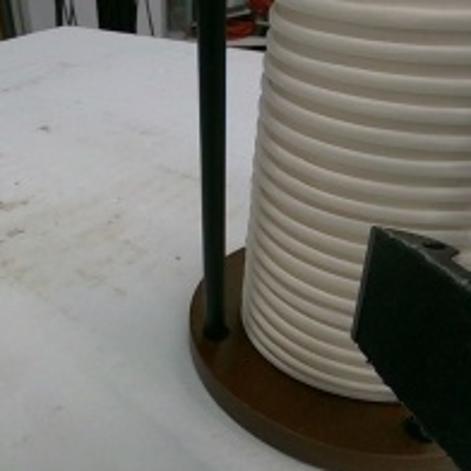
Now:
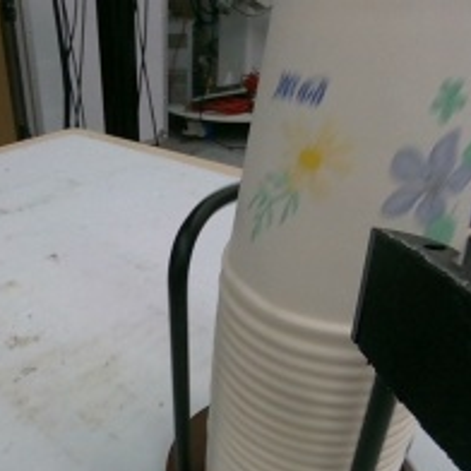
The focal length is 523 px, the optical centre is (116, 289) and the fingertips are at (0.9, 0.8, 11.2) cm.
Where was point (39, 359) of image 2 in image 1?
[28, 221]
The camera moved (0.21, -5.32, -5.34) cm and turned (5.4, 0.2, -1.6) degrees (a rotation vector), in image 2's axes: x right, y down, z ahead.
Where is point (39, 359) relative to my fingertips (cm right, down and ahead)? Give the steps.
In image 1: (28, 221)
Lens distortion: small
With the camera's turn undone = (28, 221) rotated by (-5.4, -0.2, 1.6) degrees = (28, 268)
Disparity in y = 268 − 359 = -91 px
Pixels from centre = 268 − 289 = -21 px
Depth = (focal length × move down − pixels from centre × move ahead) / disparity = (523 × (-5.32) − (-21) × (-5.34)) / (-91) = (-2782.36 − 112.14) / (-91) = -2894.5 / (-91) = 31.8 cm
Right of the camera = (x − centre x) × depth / focal length = (39 − 116) × 31.8 / 523 = -4.7 cm
Down from the camera = (y − centre y) × depth / focal length = (359 − 289) × 31.8 / 523 = 4.3 cm
Offset = (right, down, depth) − fingertips = (-4.7, 4.3, 31.8) − (0.9, 0.8, 11.2) = (-5.6, 3.5, 20.6) cm
Between the fingers? no
